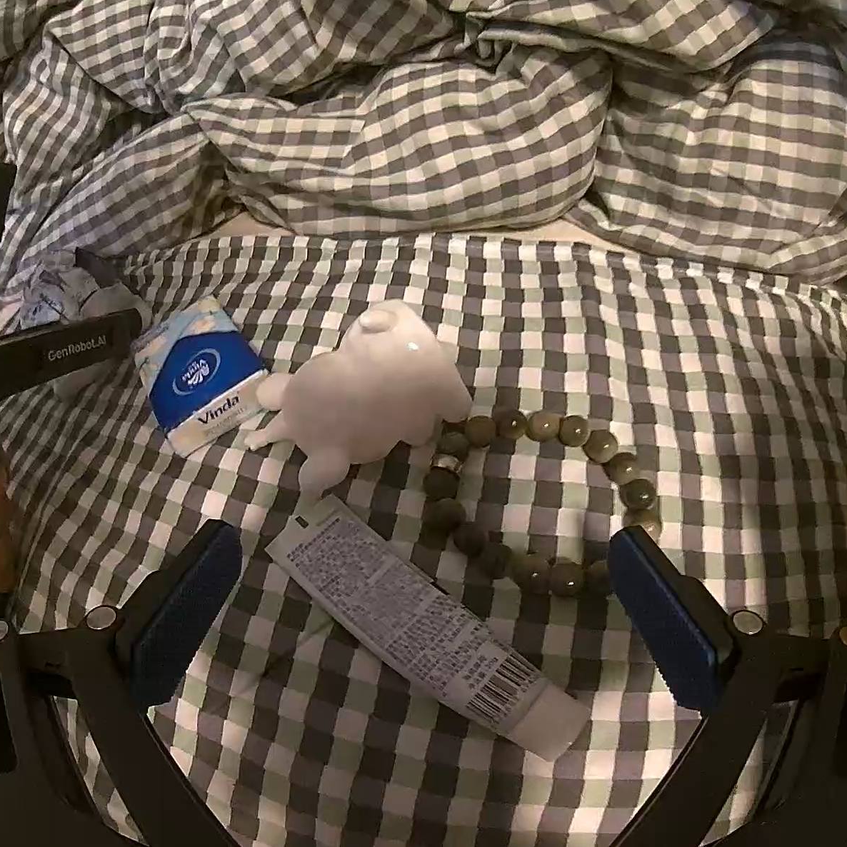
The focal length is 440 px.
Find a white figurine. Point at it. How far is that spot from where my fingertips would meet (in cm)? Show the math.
Where the fingertips would meet: pixel (430, 519), depth ≈ 12.9 cm
White figurine: pixel (384, 387), depth ≈ 14.3 cm
Forward = object depth - fingertip depth = 14.3 - 12.9 = 1.4 cm
Right of the fingertips ≈ -1.5 cm
Down from the fingertips ≈ -4.0 cm
Straight-line distance = sqrt(forward^2 + right^2 + down^2) = sqrt(1.4^2 + (-1.5)^2 + (-4.0)^2) = 4.5 cm
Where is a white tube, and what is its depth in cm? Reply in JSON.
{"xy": [384, 600], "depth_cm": 12.8}
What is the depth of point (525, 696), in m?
0.097
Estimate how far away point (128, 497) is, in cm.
15.8
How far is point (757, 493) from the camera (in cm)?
13.5
